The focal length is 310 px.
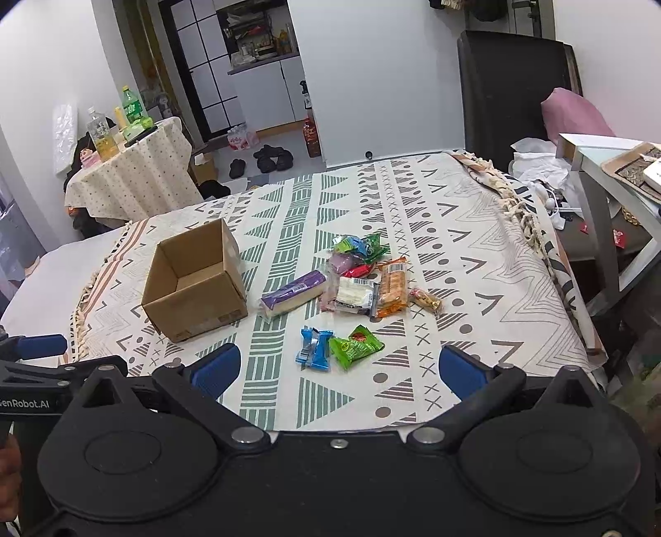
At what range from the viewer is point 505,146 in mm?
693

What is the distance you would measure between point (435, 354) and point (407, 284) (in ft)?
0.386

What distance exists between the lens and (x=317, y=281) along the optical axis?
1.591ft

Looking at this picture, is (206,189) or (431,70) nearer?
(431,70)

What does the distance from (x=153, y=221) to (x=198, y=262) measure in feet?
1.545

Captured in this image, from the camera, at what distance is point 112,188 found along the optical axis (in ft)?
2.913

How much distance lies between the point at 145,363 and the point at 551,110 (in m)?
1.100

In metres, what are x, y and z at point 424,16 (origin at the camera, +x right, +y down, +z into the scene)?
(0.448, -1.343, 1.157)

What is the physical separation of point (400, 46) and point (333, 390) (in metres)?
1.666

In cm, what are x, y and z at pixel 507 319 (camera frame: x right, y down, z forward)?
(23.6, 6.6, 38.1)

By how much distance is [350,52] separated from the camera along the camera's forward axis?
1330mm

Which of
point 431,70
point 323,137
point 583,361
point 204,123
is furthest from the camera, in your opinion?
point 204,123

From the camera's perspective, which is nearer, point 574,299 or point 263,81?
point 574,299

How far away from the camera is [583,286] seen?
50.6 cm

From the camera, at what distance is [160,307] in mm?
417

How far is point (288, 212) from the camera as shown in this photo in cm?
73.5

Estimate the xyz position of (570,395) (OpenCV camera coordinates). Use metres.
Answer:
(0.068, 0.036, 0.066)

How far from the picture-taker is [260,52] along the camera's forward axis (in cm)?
235.3

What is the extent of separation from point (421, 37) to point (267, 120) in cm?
185.0

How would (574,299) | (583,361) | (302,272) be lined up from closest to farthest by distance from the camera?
(583,361), (574,299), (302,272)

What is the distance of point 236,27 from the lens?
2.296 m

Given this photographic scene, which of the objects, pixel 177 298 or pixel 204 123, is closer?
pixel 177 298

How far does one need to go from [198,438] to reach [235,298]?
430 mm
